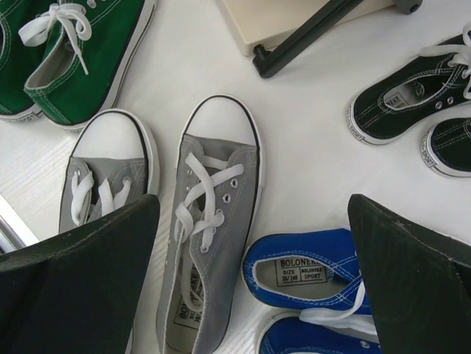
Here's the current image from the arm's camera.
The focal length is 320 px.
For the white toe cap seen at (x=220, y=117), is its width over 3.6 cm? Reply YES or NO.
YES

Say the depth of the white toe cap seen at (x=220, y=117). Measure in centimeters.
I'd estimate 31.5 cm.

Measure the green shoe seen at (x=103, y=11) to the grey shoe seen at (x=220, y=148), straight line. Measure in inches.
Roughly 7.5 in in a straight line.

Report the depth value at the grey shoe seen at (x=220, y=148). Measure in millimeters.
Looks like 303 mm.

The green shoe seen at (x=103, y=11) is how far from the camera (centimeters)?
Looks like 32.6 cm.

